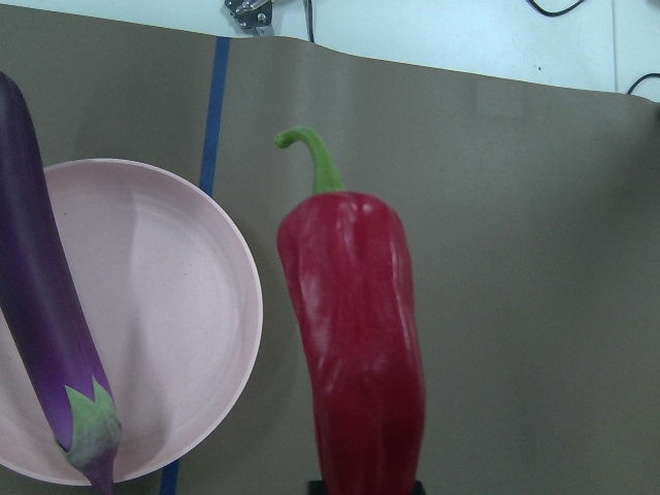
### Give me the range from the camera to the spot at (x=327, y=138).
~36.3 centimeters.

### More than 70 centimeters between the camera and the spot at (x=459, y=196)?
No.

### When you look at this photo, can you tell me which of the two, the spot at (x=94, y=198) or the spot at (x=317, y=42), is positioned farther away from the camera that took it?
The spot at (x=317, y=42).

